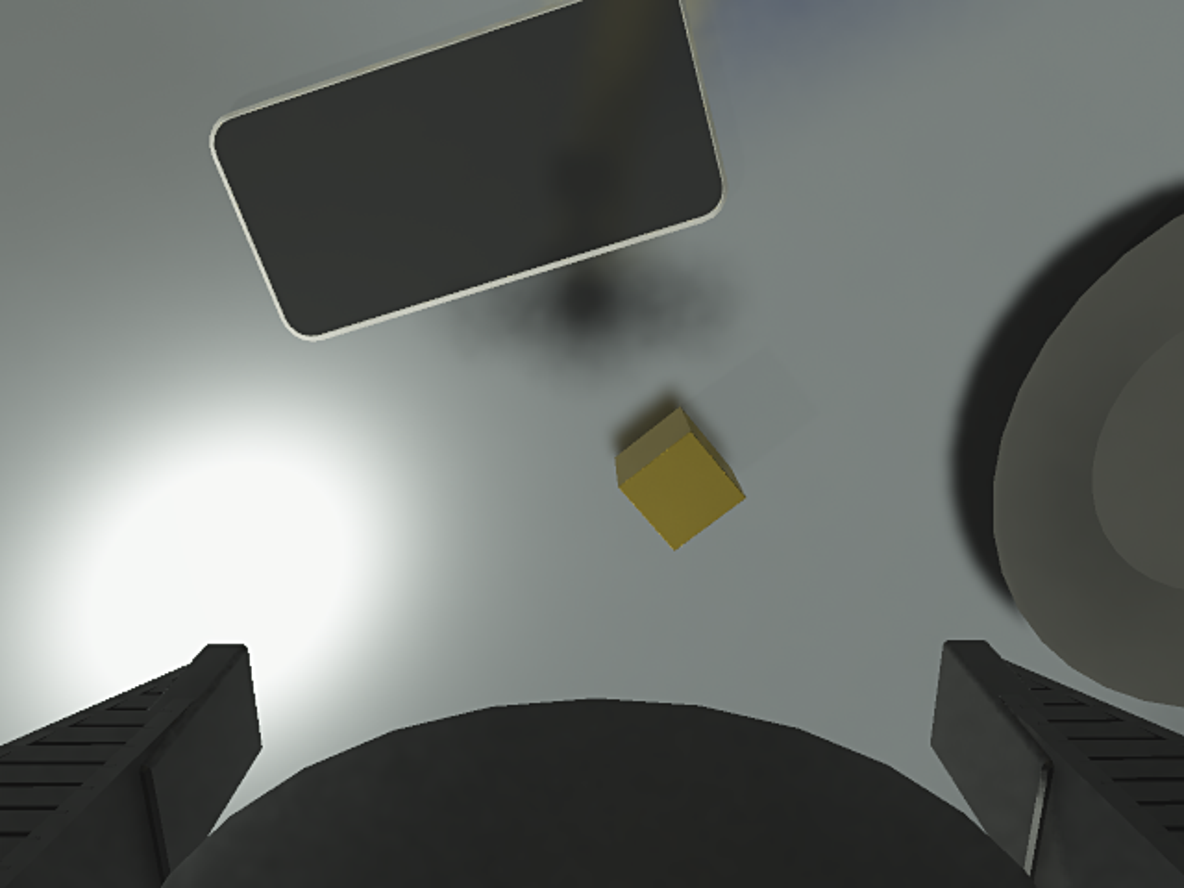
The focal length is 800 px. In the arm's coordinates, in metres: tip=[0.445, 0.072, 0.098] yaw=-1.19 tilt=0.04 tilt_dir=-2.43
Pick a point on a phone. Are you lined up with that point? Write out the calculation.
Phone: at (474, 161)
Spot straight below the gripper: (588, 398)
Offset right in the picture ≈ -0.035 m
Offset up in the picture ≈ 0.079 m
Picture right, in the arm's axes = (cos(yaw), sin(yaw)) = (cos(-1.19), sin(-1.19)) = (0.372, -0.928)
Picture up, in the arm's axes = (-sin(yaw), cos(yaw)) = (0.928, 0.372)
Move = offset right × picture right + offset up × picture up = -0.035 × (0.372, -0.928) + 0.079 × (0.928, 0.372) = (0.060, 0.062) m
Goal = tip + move = (0.445, 0.072) + (0.060, 0.062) = (0.505, 0.134) m
Distance to move = √(0.060² + 0.062²) = 0.086 m
Lined up (within 0.02 m)? 0.086 ≥ 0.02, so no
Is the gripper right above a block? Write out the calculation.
Block: at (678, 480)
Spot straight below the gripper: (588, 398)
Offset right in the picture ≈ 0.029 m
Offset up in the picture ≈ -0.019 m
Picture right, in the arm's axes = (cos(yaw), sin(yaw)) = (cos(-1.19), sin(-1.19)) = (0.372, -0.928)
Picture up, in the arm's axes = (-sin(yaw), cos(yaw)) = (0.928, 0.372)
Move = offset right × picture right + offset up × picture up = 0.029 × (0.372, -0.928) + (-0.019) × (0.928, 0.372) = (-0.007, -0.034) m
Goal = tip + move = (0.445, 0.072) + (-0.007, -0.034) = (0.438, 0.038) m
Distance to move = √((-0.007)² + (-0.034)²) = 0.035 m
Lined up (within 0.02 m)? 0.035 ≥ 0.02, so no
